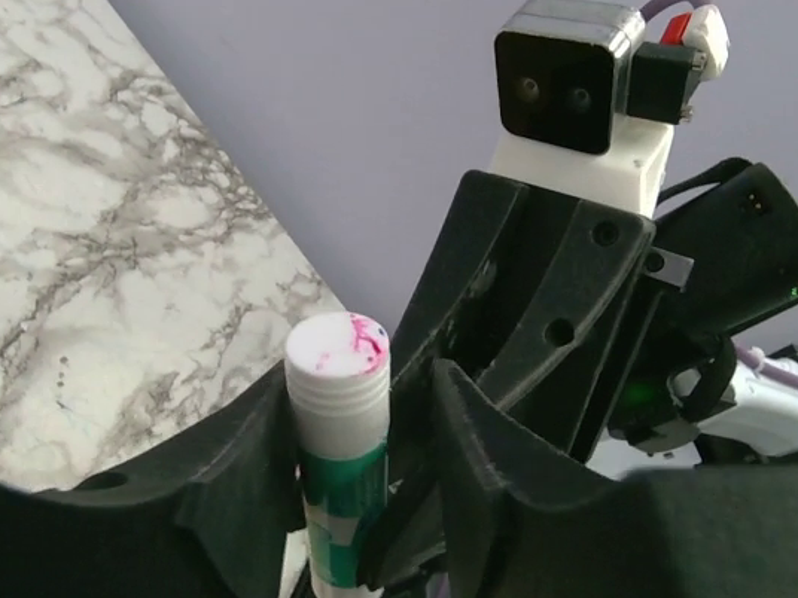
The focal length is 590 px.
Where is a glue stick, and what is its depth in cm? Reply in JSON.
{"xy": [337, 351], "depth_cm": 10.8}
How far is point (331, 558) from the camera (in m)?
0.138
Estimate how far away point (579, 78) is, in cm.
18.0
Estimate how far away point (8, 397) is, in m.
0.396
